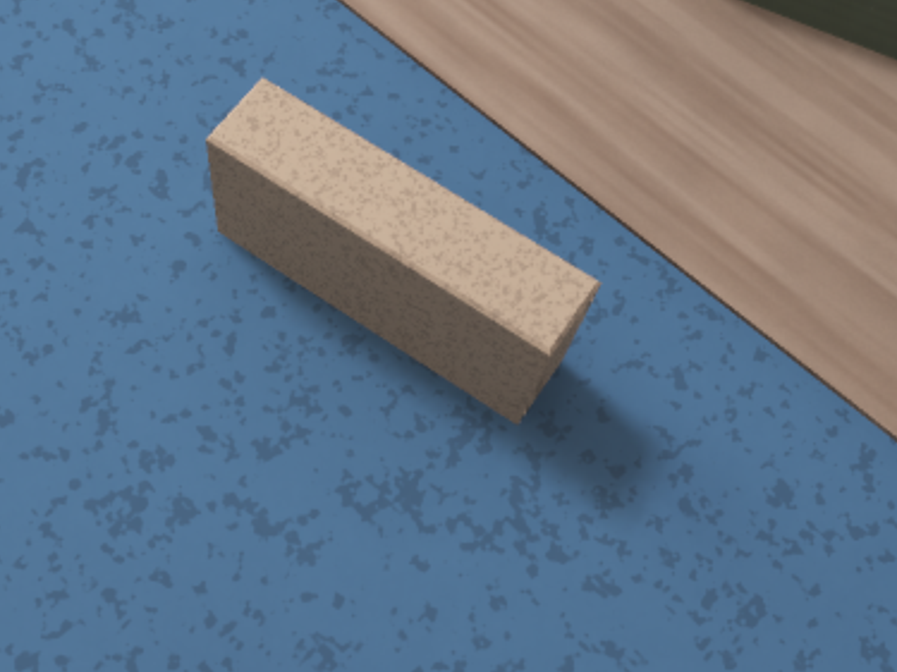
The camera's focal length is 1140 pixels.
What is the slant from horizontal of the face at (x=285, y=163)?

approx. 0 degrees

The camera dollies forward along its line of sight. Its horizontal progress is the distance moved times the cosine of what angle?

approx. 64 degrees

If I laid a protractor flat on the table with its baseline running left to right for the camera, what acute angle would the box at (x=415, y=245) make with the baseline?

approx. 33 degrees

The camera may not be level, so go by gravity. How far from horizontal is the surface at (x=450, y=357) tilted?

approx. 90 degrees

